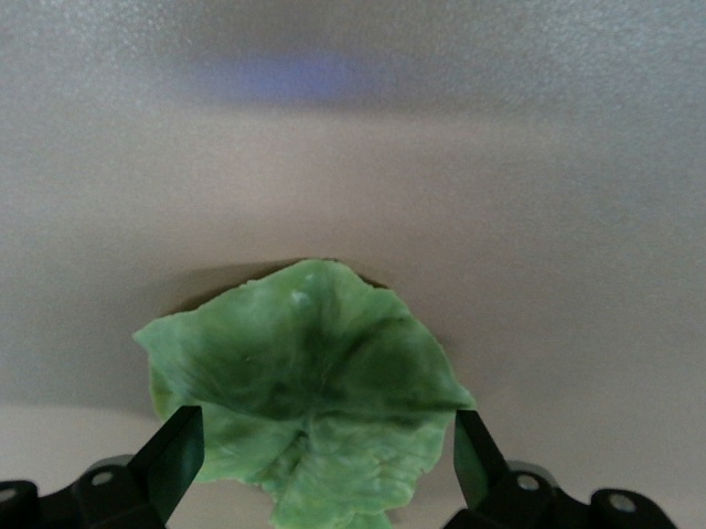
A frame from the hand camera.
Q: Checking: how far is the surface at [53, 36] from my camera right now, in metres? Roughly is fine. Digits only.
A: 0.09
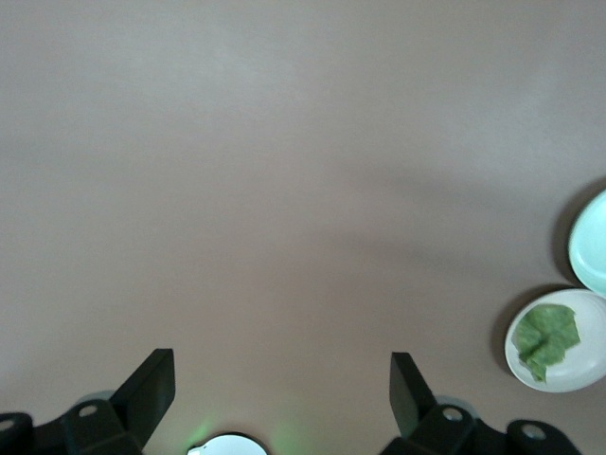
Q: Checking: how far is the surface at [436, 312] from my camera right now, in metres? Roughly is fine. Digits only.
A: 0.64
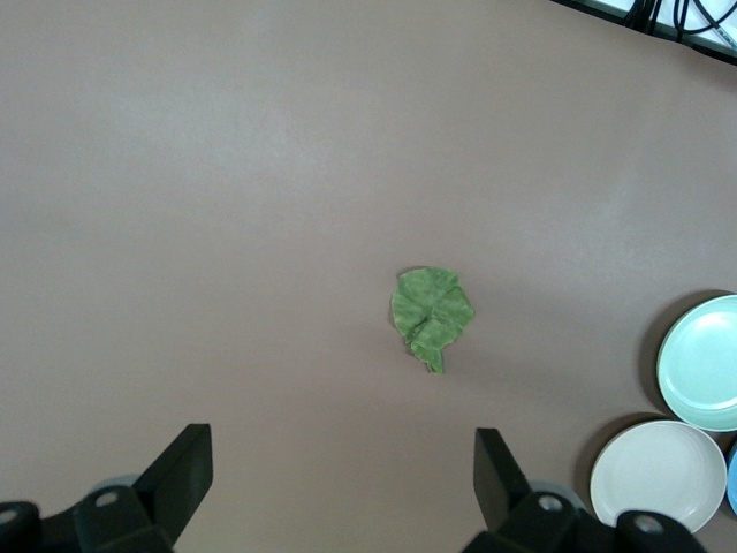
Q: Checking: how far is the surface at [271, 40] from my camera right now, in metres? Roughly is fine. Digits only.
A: 0.56
